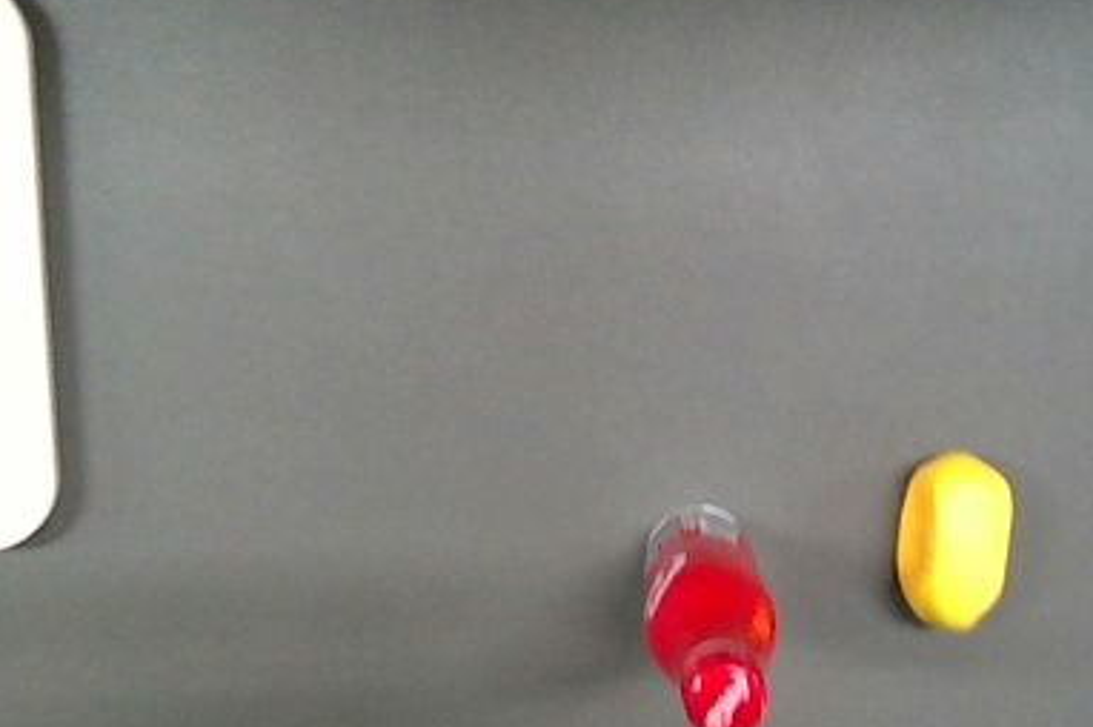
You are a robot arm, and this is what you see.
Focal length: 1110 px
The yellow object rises 36 mm from the table.
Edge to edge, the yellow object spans 50 mm.
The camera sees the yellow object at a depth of 513 mm.
